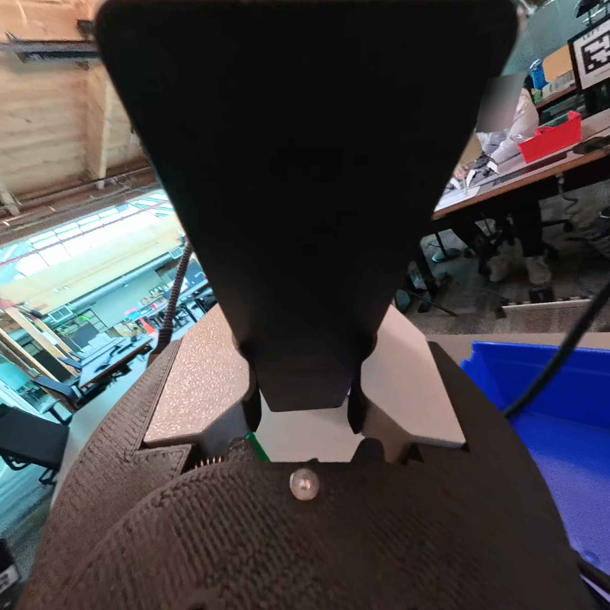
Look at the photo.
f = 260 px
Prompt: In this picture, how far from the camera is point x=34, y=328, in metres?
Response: 4.644 m

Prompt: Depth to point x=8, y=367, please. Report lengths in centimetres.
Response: 406.5 cm

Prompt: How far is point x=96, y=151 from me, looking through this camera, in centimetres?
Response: 382.2 cm

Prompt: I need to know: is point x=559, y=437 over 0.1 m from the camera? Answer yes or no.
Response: Yes

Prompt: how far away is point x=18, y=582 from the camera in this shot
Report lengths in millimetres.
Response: 377 mm

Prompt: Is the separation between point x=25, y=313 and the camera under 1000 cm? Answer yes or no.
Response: Yes

